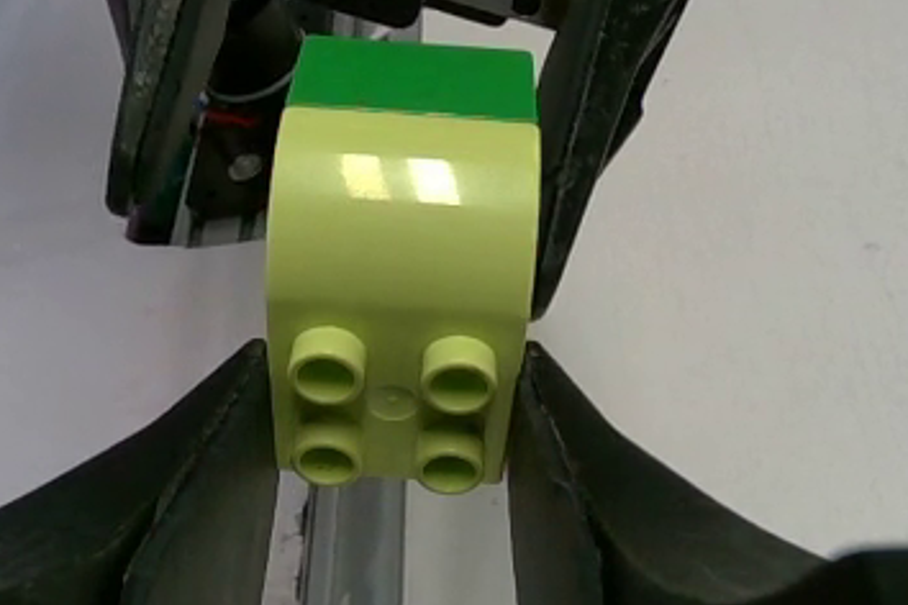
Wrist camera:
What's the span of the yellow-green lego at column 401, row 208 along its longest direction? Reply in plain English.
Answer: 0.057 m, roughly.
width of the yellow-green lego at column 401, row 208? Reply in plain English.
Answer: The yellow-green lego at column 401, row 208: about 0.031 m.
